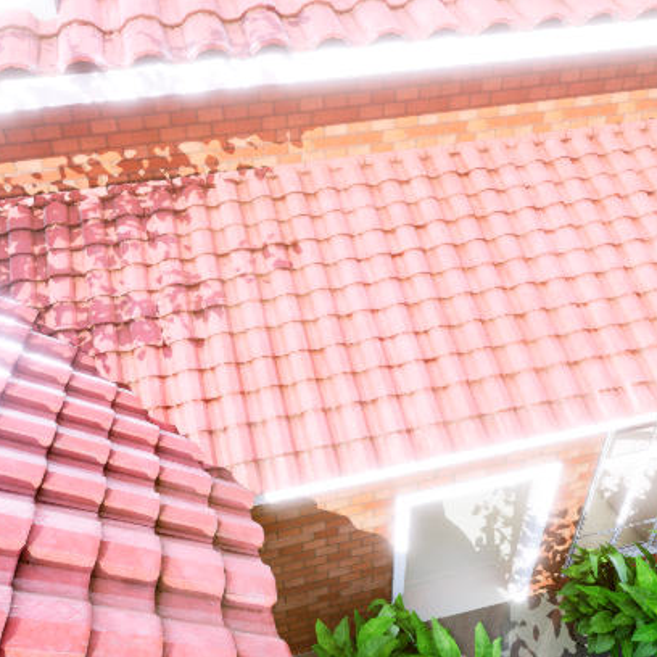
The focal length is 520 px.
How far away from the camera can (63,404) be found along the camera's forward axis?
3.57 m

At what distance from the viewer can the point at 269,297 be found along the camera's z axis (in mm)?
4804

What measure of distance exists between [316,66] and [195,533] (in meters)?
3.86

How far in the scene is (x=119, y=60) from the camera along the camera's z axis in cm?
406

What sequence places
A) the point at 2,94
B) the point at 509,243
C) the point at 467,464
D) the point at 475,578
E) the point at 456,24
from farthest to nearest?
the point at 475,578 > the point at 509,243 > the point at 467,464 > the point at 456,24 > the point at 2,94

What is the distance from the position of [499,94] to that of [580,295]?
227cm

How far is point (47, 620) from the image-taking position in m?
2.18

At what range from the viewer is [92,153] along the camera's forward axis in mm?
4802

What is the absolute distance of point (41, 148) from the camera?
465cm

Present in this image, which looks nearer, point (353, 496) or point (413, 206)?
point (353, 496)

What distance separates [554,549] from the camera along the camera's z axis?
6.18 metres

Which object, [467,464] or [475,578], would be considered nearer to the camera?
[467,464]

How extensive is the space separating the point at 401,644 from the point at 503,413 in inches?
95.0

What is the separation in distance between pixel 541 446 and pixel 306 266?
2.92 m

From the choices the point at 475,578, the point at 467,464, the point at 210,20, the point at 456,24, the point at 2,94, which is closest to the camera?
the point at 2,94

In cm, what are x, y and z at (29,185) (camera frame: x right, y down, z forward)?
(-287, -135, 474)

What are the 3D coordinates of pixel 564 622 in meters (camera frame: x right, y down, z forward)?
(2.75, 3.49, 6.20)

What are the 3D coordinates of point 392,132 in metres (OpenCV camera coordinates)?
(0.63, -2.01, 5.61)

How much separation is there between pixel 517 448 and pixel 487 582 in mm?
2926

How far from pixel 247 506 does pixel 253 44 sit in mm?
3700

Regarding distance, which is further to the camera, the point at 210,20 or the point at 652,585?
the point at 652,585

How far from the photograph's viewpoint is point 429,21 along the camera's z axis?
4651 millimetres

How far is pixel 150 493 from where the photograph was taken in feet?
10.9
